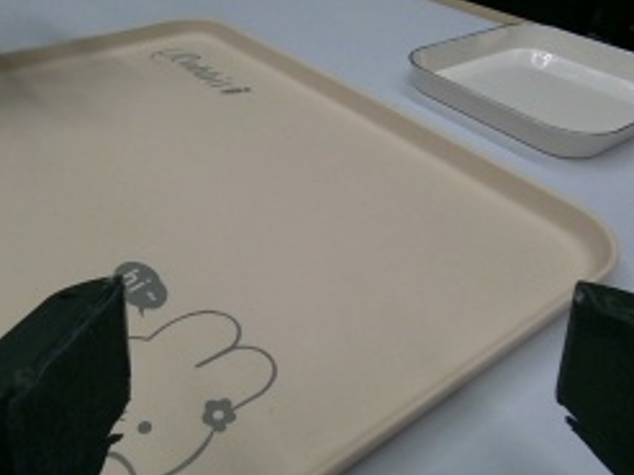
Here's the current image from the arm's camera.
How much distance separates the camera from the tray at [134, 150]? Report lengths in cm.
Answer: About 31.2 cm.
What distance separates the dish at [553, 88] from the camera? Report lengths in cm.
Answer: About 39.8 cm.
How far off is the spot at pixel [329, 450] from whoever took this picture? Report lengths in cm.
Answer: About 17.1 cm.
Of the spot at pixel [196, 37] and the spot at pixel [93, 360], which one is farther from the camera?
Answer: The spot at pixel [196, 37].
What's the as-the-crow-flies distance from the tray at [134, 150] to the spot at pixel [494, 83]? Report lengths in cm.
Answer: About 25.1 cm.
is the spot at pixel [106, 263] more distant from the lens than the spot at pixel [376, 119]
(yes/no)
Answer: No.
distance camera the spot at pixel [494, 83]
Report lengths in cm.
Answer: About 40.2 cm.
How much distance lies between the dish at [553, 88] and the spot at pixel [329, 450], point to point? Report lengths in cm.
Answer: About 32.4 cm.
